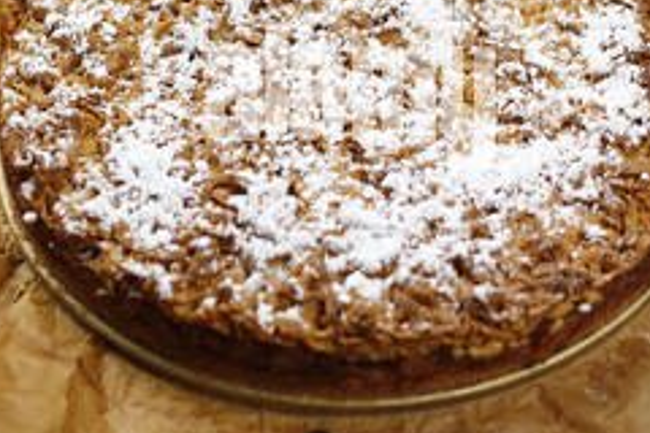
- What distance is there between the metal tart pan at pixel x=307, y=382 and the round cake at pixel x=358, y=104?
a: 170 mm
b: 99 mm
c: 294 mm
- b: 99 mm
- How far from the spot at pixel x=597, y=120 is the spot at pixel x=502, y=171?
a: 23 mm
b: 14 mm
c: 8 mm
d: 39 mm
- d: 39 mm
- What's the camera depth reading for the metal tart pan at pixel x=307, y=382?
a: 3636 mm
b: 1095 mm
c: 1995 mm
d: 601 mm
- d: 601 mm
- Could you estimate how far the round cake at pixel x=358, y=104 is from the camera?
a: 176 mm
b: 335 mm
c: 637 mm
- c: 637 mm
